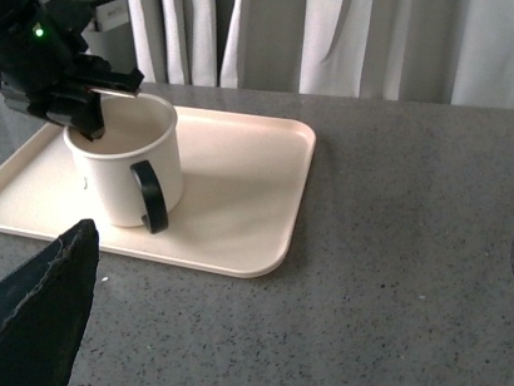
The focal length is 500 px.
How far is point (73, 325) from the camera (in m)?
0.088
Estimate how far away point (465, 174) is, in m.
0.503
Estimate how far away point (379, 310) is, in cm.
36.7
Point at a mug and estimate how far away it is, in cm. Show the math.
Location: (129, 168)
Edge pixels: (79, 170), (178, 160)
Span in the image = √((178 - 79)² + (170 - 160)²) = 100 px
True span ≈ 8.1 cm
Distance from the camera = focal length × true span / span in the image = 500 × 8.1 / 100 = 40.5 cm
